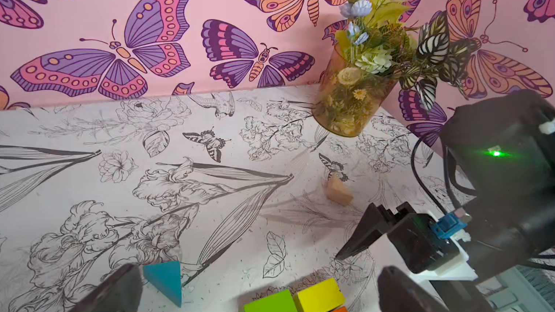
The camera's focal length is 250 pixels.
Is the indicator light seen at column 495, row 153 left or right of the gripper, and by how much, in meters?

0.186 right

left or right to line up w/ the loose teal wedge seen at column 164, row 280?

left

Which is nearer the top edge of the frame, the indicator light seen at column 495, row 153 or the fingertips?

the indicator light seen at column 495, row 153

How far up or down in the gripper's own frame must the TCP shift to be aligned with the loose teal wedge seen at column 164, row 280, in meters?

0.169 down

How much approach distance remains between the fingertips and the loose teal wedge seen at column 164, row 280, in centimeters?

11.9

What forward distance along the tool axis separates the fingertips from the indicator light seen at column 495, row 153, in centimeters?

10.7

